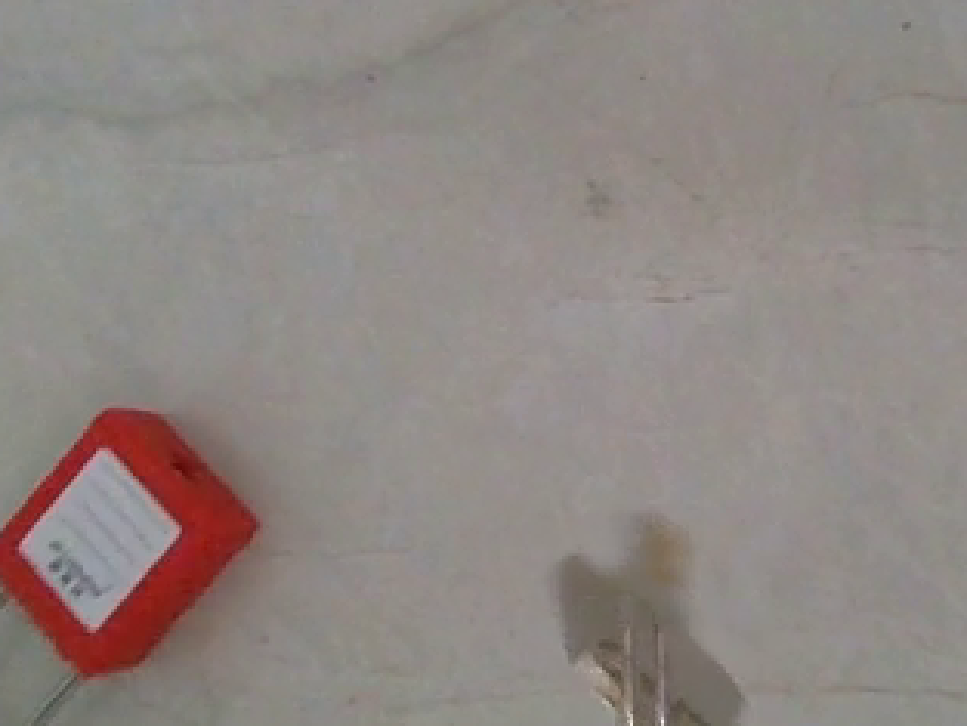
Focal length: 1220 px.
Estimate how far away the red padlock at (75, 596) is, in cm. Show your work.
Real span ≈ 4.1 cm
Edge pixels: (1, 531), (144, 657)
Span in the image = sqrt((144 - 1)^2 + (657 - 531)^2) = 191 px
Distance = focal length * real span / span in the image = 1220 * 4.1 / 191 = 26.2 cm
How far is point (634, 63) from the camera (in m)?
0.263
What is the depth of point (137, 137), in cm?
28.7
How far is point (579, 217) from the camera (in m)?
0.263
